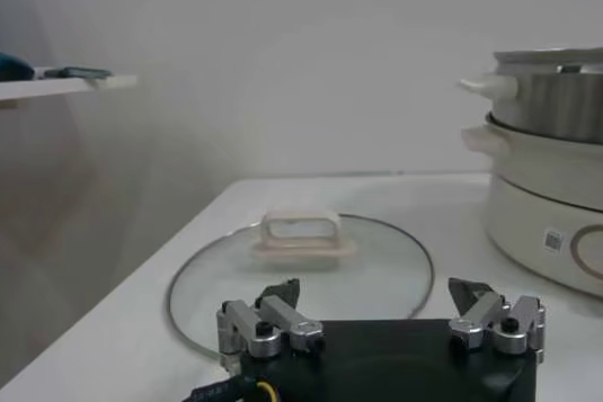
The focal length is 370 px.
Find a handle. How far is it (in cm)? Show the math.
Location: (494, 86)
Edge pixels: (463, 87), (517, 87)
Size in pixels = 517 - 463 = 54 px
Real size ≈ 5.3 cm
Depth = focal length · real size / size in pixels = 370 · 5.3 / 54 = 36.3 cm
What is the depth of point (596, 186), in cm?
30.8
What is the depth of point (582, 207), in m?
0.32
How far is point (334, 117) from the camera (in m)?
0.71
